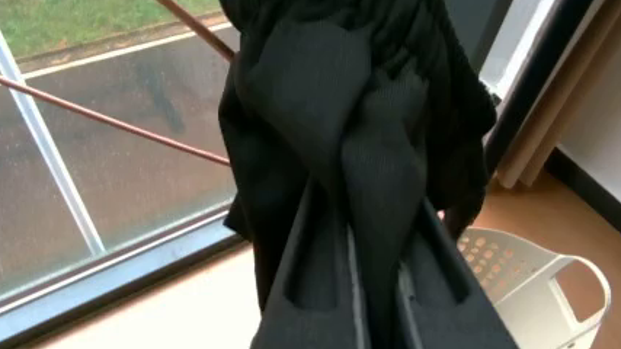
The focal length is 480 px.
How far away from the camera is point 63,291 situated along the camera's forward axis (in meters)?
1.110

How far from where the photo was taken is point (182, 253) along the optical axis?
4.035 feet

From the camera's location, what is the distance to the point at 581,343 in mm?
1019

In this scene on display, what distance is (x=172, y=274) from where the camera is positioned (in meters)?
1.232

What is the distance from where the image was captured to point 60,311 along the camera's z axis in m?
1.073

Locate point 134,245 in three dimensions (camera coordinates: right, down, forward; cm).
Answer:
(-44.8, 18.0, 121.4)

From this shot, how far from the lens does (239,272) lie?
1265mm

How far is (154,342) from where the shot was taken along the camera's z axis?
1112 mm

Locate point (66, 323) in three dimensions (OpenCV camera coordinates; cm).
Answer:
(-56.7, 34.7, 110.0)

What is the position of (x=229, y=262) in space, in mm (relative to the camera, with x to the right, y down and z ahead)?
(-221, 239, 1286)

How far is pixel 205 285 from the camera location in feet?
4.019

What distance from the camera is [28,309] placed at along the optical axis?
106.6cm
